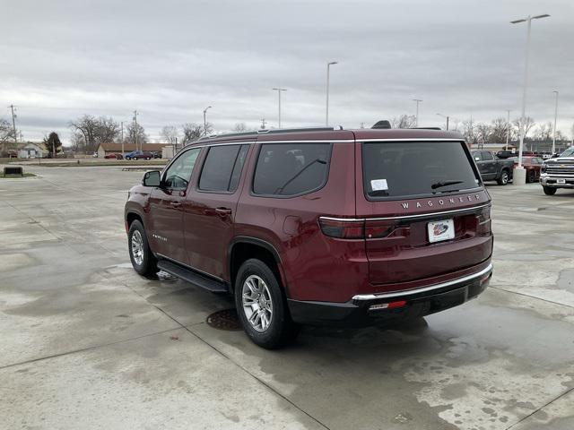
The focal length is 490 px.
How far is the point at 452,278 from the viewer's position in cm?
385

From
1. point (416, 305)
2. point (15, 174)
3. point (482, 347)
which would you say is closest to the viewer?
point (416, 305)

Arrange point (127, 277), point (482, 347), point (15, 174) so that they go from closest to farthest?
1. point (482, 347)
2. point (127, 277)
3. point (15, 174)

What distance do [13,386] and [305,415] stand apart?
2.21 m

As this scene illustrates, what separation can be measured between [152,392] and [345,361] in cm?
157

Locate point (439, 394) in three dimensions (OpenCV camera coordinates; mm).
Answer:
(1094, 1295, 3498)

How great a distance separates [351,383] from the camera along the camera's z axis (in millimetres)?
3689

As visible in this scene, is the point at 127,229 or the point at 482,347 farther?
the point at 127,229

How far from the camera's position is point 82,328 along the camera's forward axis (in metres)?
4.81

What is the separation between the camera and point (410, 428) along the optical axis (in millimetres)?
3066

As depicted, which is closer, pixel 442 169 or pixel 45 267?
pixel 442 169

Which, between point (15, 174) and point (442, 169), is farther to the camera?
point (15, 174)

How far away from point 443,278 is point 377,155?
42.8 inches

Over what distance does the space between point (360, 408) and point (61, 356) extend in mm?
2570

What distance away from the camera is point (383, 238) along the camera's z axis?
11.4 ft

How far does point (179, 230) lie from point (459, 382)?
3240mm

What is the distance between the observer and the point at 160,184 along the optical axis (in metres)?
5.91

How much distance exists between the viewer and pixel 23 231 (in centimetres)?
1084

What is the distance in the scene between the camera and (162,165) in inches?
2329

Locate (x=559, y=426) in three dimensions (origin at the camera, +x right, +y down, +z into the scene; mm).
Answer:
(1718, 1339, 3066)

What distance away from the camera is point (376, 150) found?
369cm

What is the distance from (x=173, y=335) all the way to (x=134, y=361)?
23.8 inches

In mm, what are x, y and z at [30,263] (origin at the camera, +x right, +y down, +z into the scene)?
(-4045, 769, 7648)
